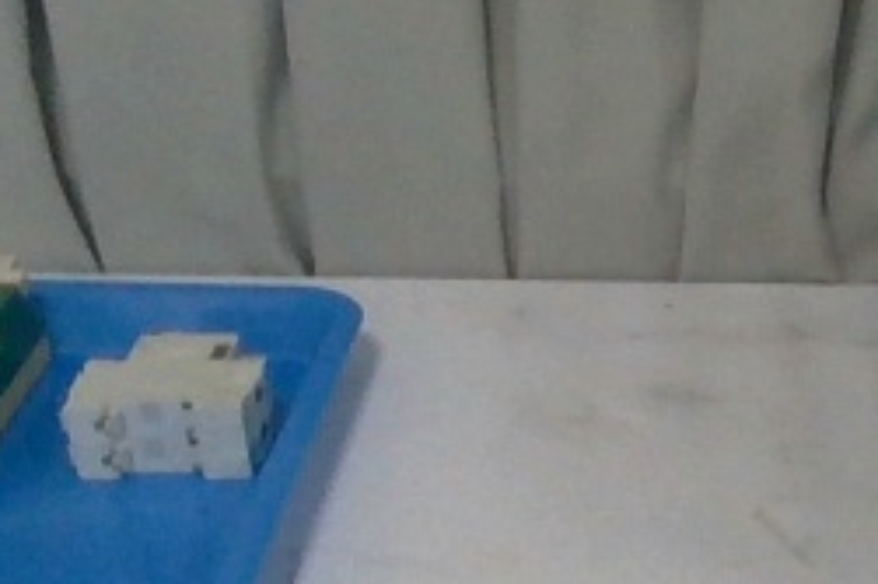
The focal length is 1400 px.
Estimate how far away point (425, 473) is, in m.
0.61
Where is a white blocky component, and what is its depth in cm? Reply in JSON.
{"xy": [180, 407], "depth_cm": 58.2}
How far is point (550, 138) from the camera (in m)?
0.72
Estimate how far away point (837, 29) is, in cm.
67.8
